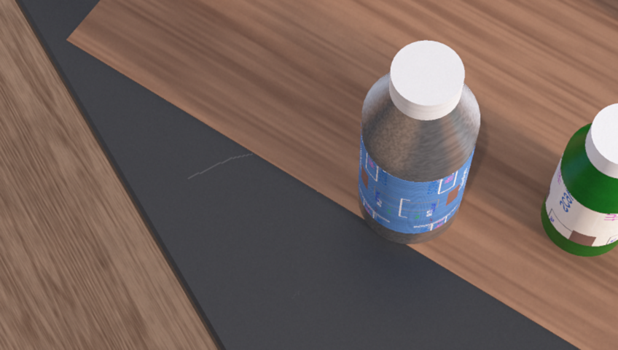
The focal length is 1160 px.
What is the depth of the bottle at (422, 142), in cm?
50.3
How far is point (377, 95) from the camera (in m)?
0.49
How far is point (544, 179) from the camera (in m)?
0.59
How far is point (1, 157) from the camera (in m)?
1.47
